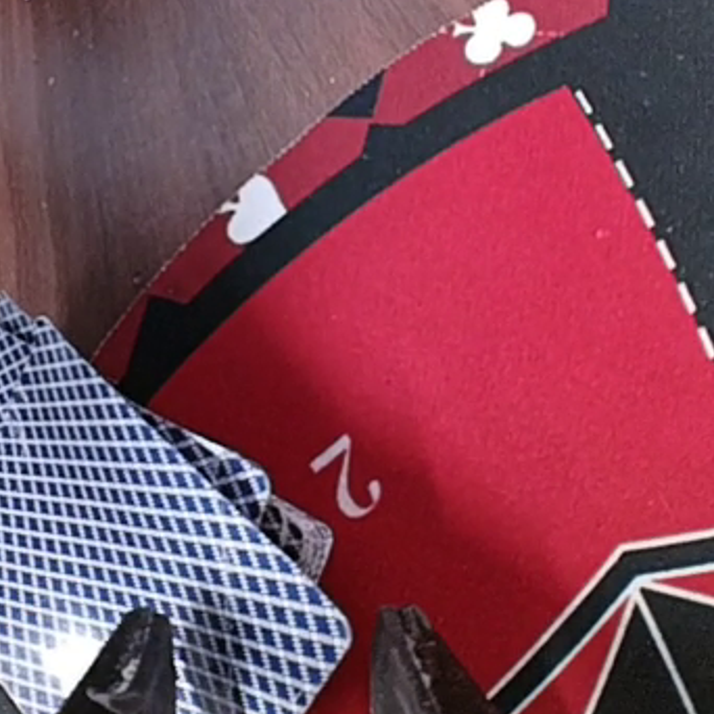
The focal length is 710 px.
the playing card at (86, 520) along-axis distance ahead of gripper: 3 centimetres
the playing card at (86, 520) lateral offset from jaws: Left by 3 centimetres
